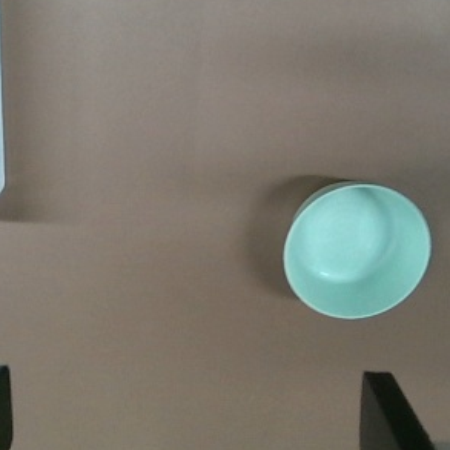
Operator: If this photo were cut into a left photo and a right photo, which one, left or right, would the pale mint-green bowl at (357,251) mostly fit into?
Robot: Right.
Operator: Would a small pan to the left move the pale mint-green bowl at (357,251) closer to the edge of the picture?
Robot: Yes.
